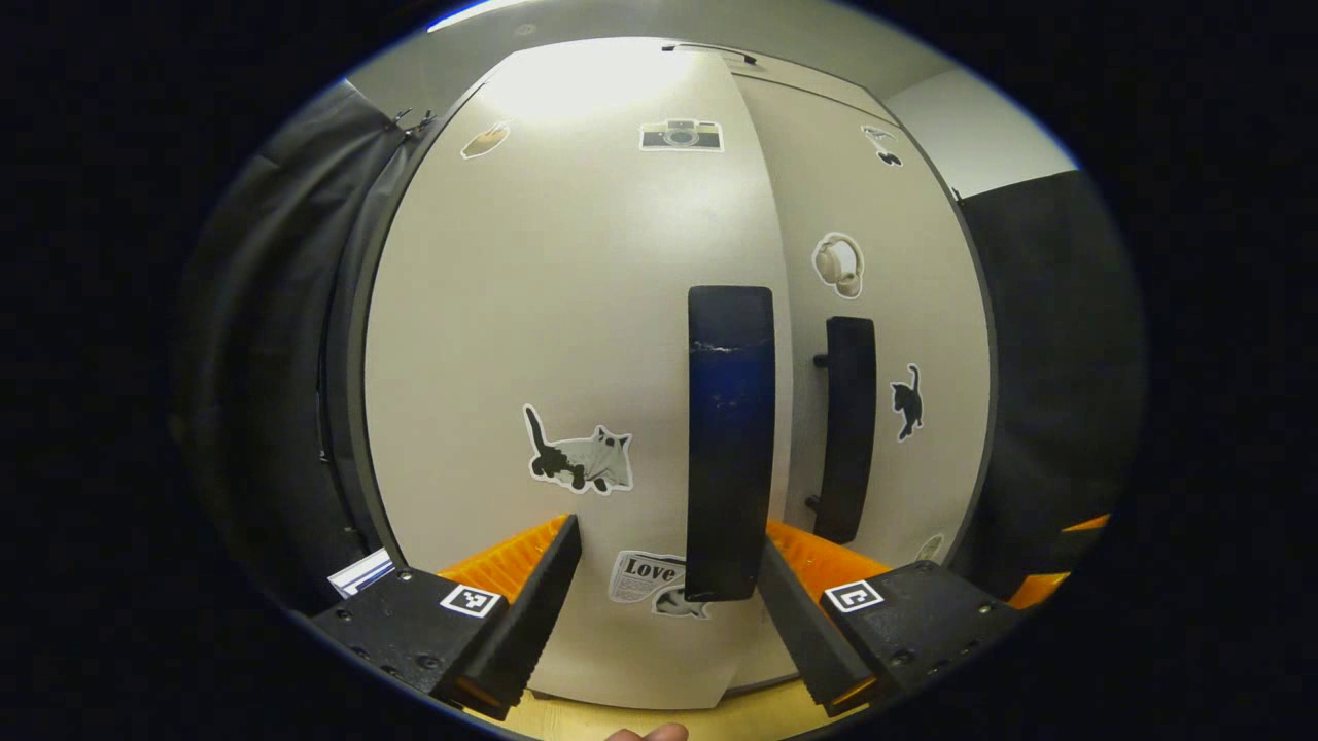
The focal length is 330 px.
> Distance of the square black-and-white coded marker near (853, 595) from the lens? (Unit: cm) Roughly is fine.
About 6cm.
> How wide should I open the fingers to get around the black handle near (729, 310)? (Unit: cm) Roughly is fine.
About 3cm.
> How far is the black handle near (729, 310) from me, looking through this camera? (Unit: cm) Roughly is fine.
About 12cm.
